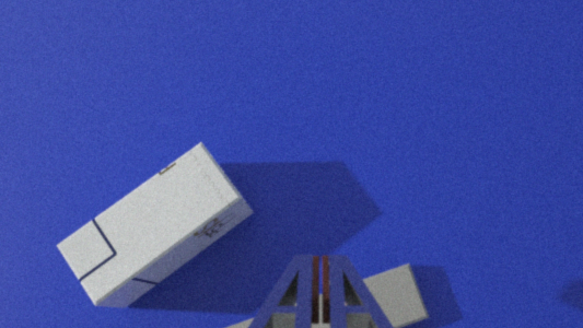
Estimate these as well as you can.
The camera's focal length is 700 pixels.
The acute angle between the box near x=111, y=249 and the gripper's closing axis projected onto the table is 37°.
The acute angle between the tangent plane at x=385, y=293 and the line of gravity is 90°.
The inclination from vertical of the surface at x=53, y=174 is 90°.
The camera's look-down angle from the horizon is 77°.
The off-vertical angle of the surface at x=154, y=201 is 90°.
